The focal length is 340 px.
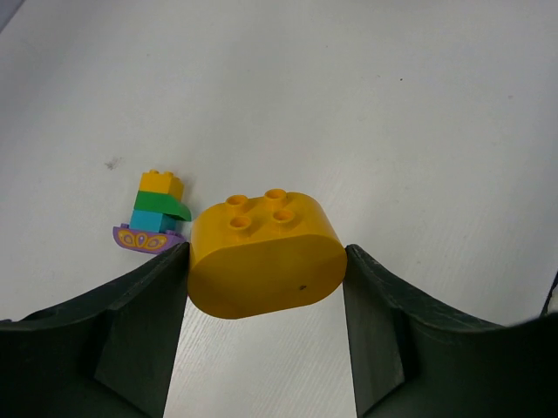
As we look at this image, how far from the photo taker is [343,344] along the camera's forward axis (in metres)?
0.302

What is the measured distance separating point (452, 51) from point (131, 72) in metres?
0.362

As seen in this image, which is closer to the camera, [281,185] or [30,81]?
[281,185]

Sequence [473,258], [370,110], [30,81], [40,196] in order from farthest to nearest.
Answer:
[30,81] → [40,196] → [370,110] → [473,258]

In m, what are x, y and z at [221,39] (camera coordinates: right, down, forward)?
(-0.064, -0.206, 0.398)

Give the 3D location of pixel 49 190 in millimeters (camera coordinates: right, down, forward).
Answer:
(-254, -27, 379)

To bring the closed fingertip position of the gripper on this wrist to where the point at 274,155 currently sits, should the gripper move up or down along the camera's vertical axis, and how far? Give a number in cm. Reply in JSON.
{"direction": "up", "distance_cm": 7.8}

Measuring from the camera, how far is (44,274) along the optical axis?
0.355 meters

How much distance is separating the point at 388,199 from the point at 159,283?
264 mm

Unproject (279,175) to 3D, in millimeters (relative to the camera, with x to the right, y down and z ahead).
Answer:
(4, -40, 348)

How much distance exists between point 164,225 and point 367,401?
263 millimetres

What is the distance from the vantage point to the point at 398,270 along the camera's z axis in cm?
31.0

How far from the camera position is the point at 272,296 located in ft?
0.442

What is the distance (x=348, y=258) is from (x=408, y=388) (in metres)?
0.063

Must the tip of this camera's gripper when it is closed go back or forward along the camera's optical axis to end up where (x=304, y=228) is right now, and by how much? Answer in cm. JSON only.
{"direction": "back", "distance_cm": 2.7}

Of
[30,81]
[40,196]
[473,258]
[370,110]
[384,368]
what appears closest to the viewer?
[384,368]

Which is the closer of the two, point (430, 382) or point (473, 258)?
point (430, 382)

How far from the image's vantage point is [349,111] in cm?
35.4

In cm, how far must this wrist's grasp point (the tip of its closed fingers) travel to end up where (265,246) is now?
3.1

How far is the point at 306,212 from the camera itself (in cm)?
13.1

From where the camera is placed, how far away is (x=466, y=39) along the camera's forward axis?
357mm

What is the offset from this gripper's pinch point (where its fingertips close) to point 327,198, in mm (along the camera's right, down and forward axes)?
(56, -33, 186)

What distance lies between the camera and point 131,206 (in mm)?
361

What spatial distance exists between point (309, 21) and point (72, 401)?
42.0cm

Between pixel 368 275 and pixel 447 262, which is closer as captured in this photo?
pixel 368 275

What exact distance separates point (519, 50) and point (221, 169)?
1.085 feet

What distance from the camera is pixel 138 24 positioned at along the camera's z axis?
0.420 meters
